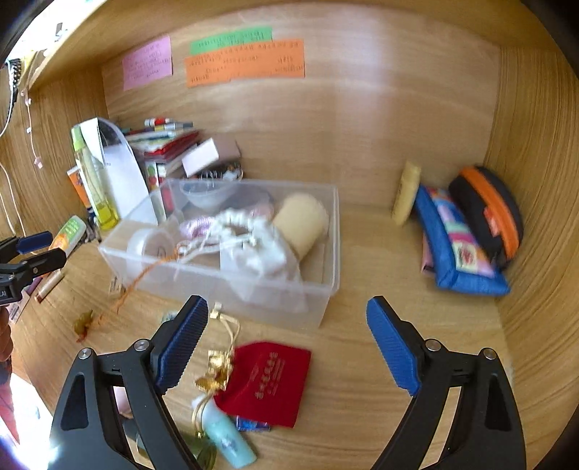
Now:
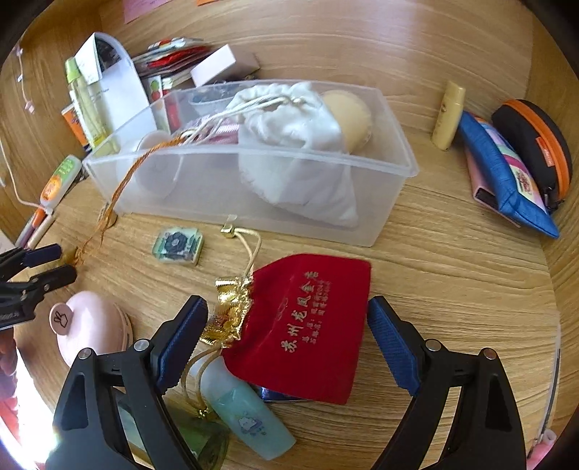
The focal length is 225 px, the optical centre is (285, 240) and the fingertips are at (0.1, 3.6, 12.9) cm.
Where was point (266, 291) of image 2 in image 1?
[242, 362]
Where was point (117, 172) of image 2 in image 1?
[128, 268]
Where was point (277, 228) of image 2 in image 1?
[251, 313]
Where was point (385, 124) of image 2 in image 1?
[331, 232]
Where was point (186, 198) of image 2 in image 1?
[183, 290]
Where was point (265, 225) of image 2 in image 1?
[242, 311]
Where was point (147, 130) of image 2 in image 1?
[148, 220]
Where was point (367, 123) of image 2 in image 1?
[323, 223]
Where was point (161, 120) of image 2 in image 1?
[157, 203]
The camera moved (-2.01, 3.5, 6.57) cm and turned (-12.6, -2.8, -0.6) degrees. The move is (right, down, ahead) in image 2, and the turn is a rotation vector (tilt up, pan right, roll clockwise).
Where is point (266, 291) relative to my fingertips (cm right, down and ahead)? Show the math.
Match in image 1: (242, 362)
Lens distortion: too large to triangulate
Estimated depth ≈ 11.9 cm
Right of the camera = (x - centre x) * depth / focal length = (266 - 285) * 11.9 / 225 = -1.0 cm
Down from the camera = (y - centre y) * depth / focal length = (291 - 240) * 11.9 / 225 = 2.7 cm
Offset = (right, down, depth) - fingertips = (-1.0, 2.7, 11.9) - (0.1, 3.6, 12.9) = (-1.1, -0.9, -1.0) cm
Between the fingers? maybe
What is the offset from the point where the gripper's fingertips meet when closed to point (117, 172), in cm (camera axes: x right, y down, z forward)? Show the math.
Match in image 1: (128, 268)
Lens distortion: too large to triangulate
Estimated depth ≈ 13.7 cm
Right of the camera ≈ -13.6 cm
Down from the camera ≈ -5.5 cm
Offset = (right, down, depth) - fingertips = (-13.6, -5.5, 13.7) - (0.1, 3.6, 12.9) = (-13.7, -9.1, 0.8) cm
Between the fingers? no
